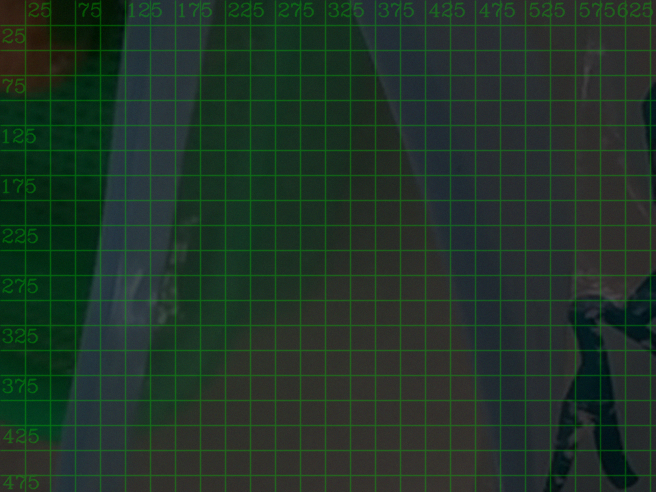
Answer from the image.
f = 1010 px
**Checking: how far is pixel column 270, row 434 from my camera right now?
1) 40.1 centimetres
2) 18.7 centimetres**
1

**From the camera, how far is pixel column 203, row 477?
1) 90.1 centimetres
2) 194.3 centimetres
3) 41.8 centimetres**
3

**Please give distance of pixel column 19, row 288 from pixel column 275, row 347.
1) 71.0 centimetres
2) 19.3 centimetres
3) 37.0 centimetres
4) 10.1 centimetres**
4

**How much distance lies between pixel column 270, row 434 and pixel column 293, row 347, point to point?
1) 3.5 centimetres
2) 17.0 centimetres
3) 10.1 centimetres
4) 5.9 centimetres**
1

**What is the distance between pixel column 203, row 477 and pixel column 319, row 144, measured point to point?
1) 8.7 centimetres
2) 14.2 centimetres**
2

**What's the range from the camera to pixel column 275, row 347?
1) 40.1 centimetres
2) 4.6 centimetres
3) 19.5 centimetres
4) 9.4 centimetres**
1

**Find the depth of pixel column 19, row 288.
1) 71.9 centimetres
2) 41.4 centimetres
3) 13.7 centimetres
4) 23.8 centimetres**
2

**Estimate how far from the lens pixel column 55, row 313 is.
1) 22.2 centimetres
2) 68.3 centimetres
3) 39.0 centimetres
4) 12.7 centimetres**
3

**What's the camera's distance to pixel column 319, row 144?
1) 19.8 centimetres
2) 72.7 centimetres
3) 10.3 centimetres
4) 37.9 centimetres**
4

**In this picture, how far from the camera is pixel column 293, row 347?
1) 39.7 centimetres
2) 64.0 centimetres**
1

